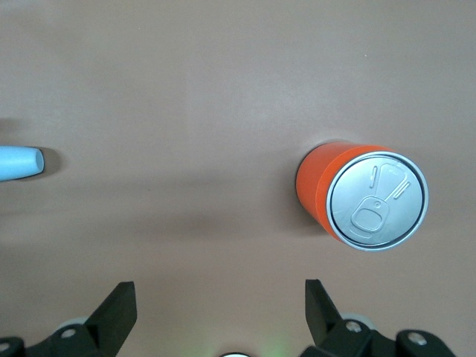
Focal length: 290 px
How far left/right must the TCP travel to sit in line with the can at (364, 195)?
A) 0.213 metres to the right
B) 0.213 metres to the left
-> A
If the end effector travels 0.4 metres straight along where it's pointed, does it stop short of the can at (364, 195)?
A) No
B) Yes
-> A
